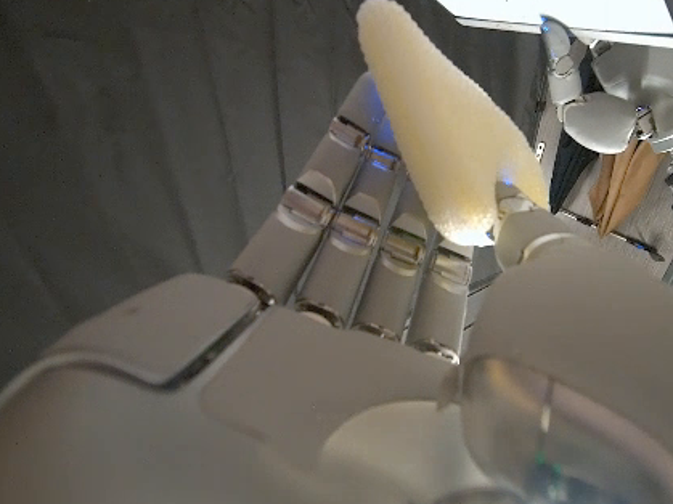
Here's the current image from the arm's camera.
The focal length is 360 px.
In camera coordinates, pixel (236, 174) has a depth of 67 centimetres.
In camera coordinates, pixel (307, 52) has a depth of 62 centimetres.
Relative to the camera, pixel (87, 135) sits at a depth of 55 centimetres.
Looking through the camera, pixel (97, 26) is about 51 centimetres away.
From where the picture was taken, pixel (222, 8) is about 55 centimetres away.
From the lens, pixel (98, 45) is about 51 centimetres away.
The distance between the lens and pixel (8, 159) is 53 centimetres.
